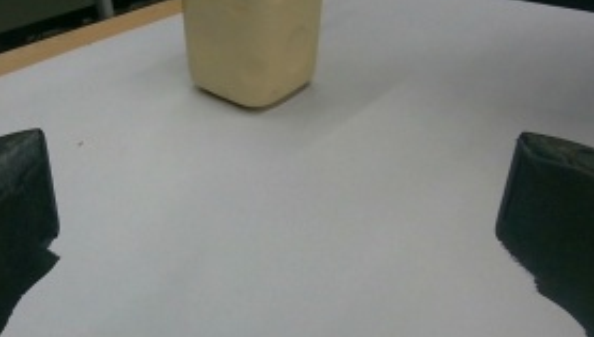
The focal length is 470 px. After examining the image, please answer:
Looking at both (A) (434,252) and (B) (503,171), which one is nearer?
(A) (434,252)

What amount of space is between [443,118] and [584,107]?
4.39 inches

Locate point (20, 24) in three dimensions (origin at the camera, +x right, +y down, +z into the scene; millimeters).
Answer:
(-980, -513, 1534)

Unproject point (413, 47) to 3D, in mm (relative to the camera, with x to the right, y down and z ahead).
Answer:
(108, -114, 452)

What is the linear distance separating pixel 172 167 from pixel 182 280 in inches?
3.61

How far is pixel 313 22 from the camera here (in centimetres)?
33.9

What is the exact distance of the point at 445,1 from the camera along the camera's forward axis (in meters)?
0.564

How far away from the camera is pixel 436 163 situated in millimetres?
308

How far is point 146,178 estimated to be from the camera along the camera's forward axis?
0.277m

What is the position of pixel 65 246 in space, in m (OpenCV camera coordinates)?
(-0.120, 0.040, 0.228)

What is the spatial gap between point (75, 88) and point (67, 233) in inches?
6.87

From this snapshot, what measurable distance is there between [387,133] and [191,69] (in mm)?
155

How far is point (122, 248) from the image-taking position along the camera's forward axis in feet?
0.756

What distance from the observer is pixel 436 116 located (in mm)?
355

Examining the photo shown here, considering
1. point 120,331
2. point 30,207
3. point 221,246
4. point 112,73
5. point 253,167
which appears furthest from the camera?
point 112,73

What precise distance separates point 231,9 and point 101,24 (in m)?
0.283

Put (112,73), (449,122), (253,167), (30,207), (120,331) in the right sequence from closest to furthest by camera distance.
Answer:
(30,207), (120,331), (253,167), (449,122), (112,73)

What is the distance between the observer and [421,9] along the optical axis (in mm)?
539

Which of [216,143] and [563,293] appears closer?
[563,293]

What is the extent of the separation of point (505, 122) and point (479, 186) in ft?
0.281

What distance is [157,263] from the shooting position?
0.737 ft

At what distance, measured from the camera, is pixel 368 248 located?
0.244m

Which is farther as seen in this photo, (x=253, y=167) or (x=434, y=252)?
(x=253, y=167)
